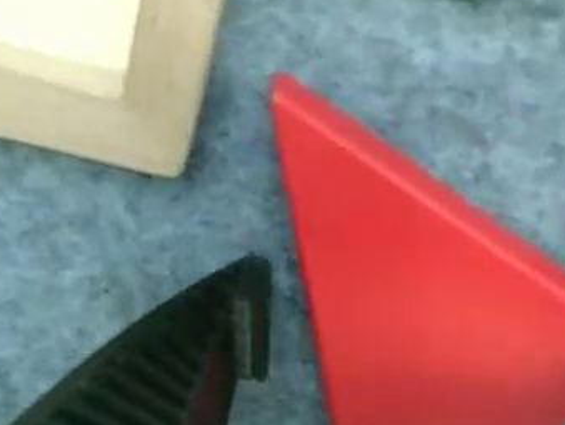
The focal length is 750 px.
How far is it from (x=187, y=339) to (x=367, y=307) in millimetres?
25

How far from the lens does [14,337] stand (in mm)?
130

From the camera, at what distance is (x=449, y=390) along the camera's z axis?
112mm

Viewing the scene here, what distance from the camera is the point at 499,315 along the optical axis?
0.10m

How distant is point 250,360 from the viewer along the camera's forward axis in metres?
0.11

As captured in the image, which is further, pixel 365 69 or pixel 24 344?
pixel 24 344

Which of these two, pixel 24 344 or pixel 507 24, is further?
pixel 24 344

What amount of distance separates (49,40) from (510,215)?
7.1 cm

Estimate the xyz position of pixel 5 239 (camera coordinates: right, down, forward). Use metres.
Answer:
(-0.043, 0.004, 0.120)

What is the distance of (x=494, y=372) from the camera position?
0.357 feet

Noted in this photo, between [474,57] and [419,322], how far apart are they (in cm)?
3.8

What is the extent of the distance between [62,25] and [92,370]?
44mm

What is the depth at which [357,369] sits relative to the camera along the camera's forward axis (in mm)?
112

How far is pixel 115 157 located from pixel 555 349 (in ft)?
0.22

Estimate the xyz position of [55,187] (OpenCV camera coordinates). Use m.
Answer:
(-0.034, -0.004, 0.115)

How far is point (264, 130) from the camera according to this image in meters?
0.11

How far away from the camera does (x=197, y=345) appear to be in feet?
0.34

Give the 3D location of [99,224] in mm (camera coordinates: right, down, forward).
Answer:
(-28, 2, 118)

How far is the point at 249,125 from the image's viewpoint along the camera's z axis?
0.354 feet

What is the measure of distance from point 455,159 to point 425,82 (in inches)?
0.51
